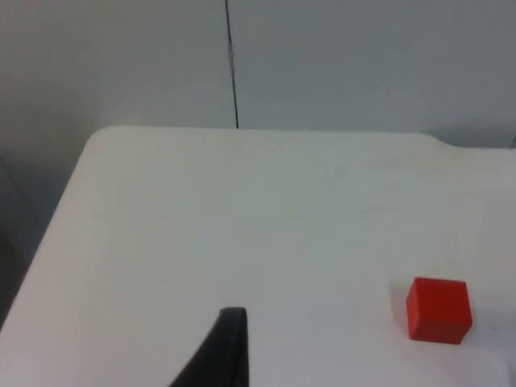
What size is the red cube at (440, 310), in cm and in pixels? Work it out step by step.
Real size ≈ 6.1 cm
Edges: (407, 307), (471, 313)
Apparent size = √((471 − 407)² + (313 − 307)²) = 64 px
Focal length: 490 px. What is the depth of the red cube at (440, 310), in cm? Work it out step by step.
Distance from the camera = focal length × real size / apparent size = 490 × 6.1 / 64 = 46.7 cm
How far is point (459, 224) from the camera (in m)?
0.61
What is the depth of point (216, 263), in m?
0.57
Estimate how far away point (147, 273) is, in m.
0.57
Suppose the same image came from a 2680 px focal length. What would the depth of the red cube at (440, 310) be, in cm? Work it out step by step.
Distance from the camera = focal length × real size / apparent size = 2680 × 6.1 / 64 = 255.4 cm
